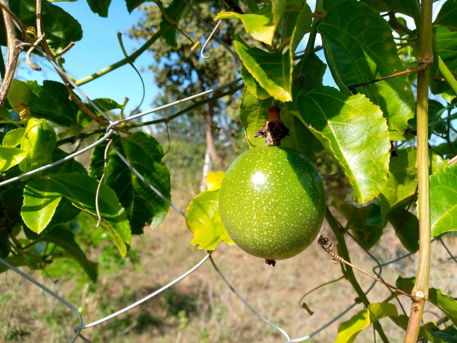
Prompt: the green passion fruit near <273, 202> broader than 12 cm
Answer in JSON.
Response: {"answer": false}

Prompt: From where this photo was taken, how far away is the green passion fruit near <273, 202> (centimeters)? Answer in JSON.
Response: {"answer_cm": 25.0}

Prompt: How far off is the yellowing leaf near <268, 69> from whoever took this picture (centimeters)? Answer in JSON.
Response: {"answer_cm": 21.1}

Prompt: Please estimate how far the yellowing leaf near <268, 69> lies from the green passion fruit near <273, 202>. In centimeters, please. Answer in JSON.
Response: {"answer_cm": 8.1}

